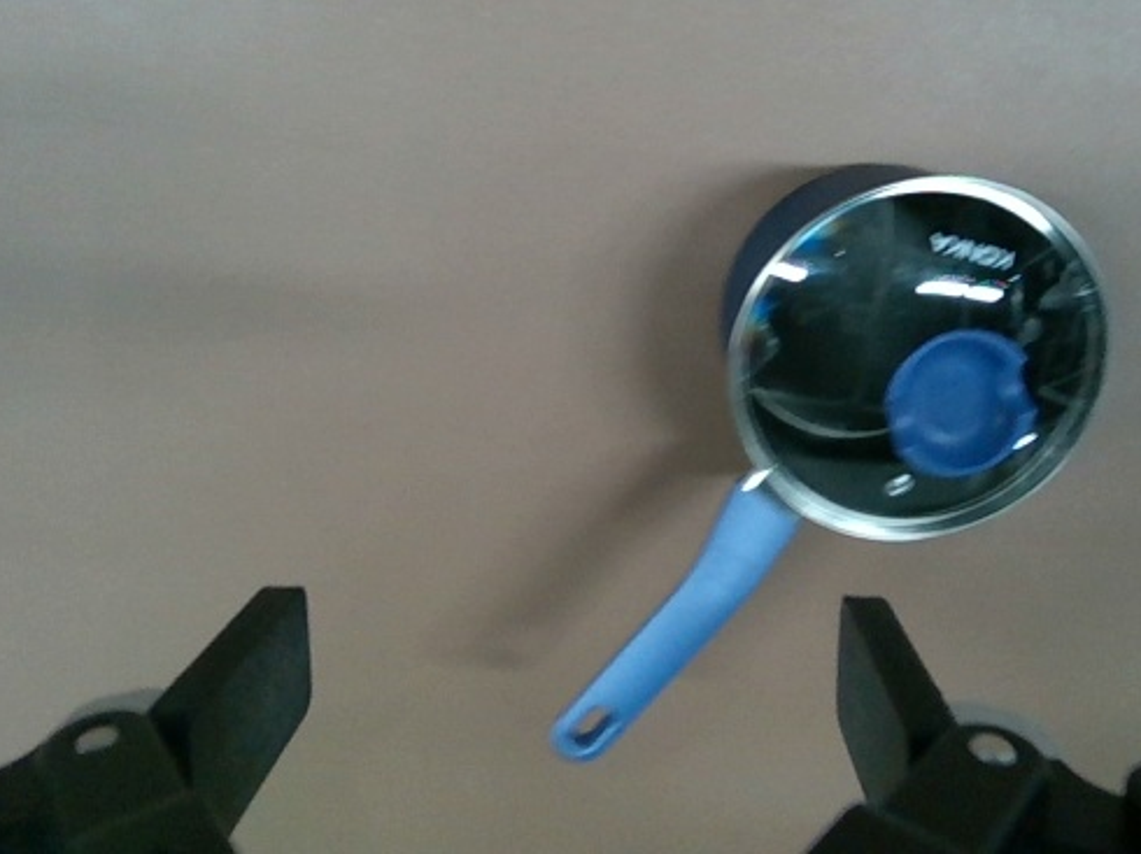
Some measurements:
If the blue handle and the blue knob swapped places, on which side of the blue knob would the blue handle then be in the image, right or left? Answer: Right.
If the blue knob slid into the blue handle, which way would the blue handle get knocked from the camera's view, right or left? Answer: Left.
